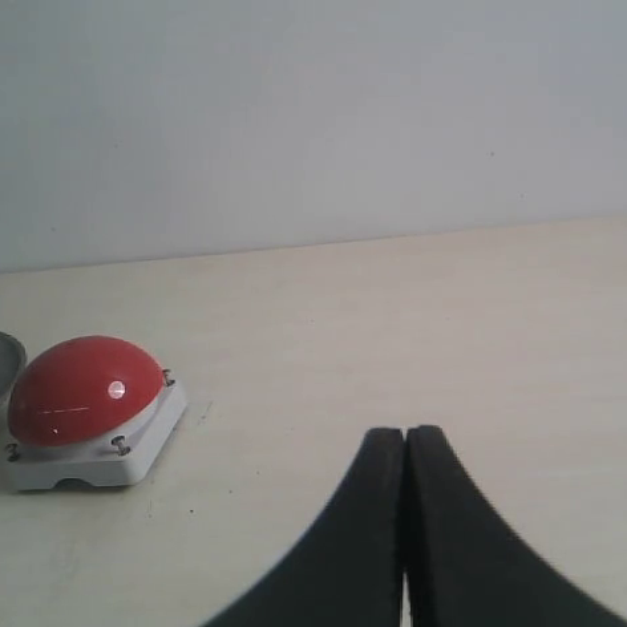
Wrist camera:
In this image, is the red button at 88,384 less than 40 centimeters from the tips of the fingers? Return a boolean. true
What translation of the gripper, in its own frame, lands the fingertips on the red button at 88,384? left: 18.1 centimeters; down: 11.3 centimeters; forward: 24.7 centimeters
